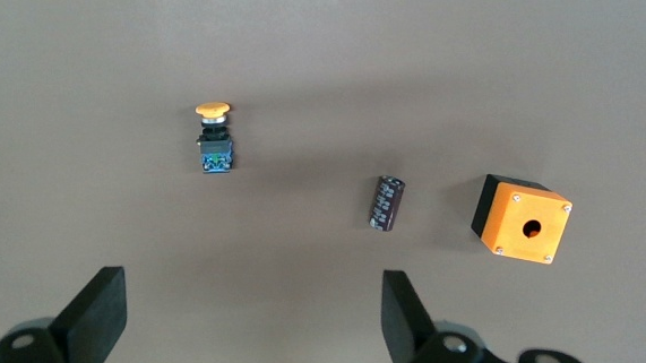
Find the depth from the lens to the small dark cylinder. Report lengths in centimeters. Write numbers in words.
fifty-two centimetres

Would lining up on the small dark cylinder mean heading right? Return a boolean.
true

